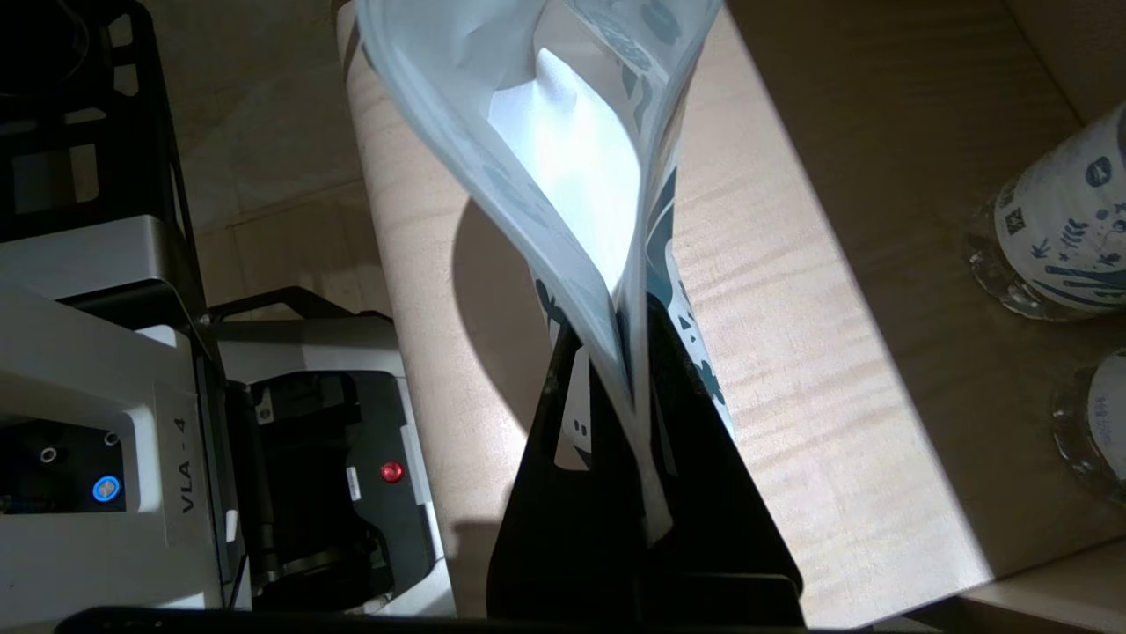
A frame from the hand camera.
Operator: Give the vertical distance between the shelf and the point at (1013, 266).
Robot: Its height is 2.6 centimetres.
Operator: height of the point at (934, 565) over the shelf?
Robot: Its height is 0.0 centimetres.
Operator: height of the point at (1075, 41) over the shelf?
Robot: It's 1.7 centimetres up.
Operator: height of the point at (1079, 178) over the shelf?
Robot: Its height is 6.6 centimetres.
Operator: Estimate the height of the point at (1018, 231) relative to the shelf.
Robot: It's 3.5 centimetres up.
